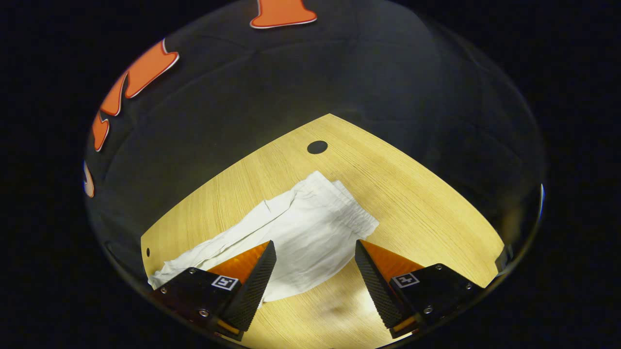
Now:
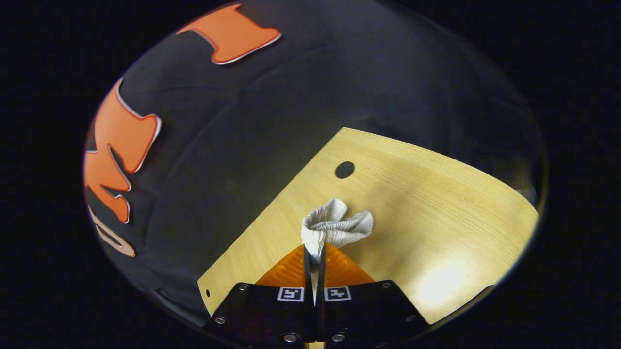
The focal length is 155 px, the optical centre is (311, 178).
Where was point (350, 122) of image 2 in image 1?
[337, 110]
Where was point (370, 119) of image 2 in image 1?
[357, 114]
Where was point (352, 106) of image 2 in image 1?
[346, 97]
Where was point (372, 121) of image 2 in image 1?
[359, 116]
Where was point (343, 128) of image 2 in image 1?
[329, 113]
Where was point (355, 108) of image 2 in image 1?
[348, 99]
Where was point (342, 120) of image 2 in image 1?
[331, 107]
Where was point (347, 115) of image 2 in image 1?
[337, 104]
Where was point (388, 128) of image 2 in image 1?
[370, 127]
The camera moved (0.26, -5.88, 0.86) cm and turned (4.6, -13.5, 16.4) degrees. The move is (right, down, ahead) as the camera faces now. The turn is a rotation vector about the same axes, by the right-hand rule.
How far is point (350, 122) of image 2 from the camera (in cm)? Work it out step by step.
Same point in image 1: (337, 110)
Lens distortion: too large to triangulate
Estimated depth ≈ 56.1 cm
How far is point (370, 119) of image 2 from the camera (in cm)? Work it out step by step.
Same point in image 1: (357, 114)
Lens distortion: too large to triangulate
Estimated depth ≈ 56.1 cm
